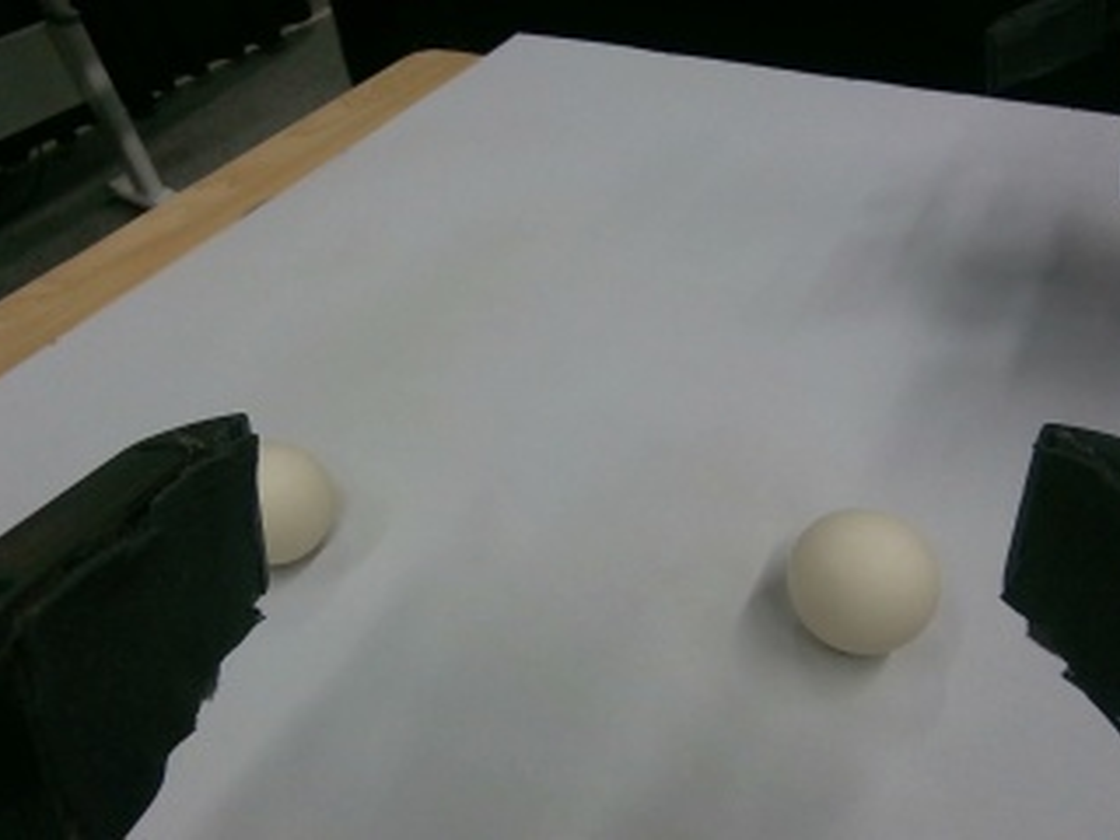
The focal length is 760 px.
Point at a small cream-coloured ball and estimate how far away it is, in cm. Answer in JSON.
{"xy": [299, 491], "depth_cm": 23.9}
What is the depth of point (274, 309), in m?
0.36
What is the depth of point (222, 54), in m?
2.29
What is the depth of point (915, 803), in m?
0.19
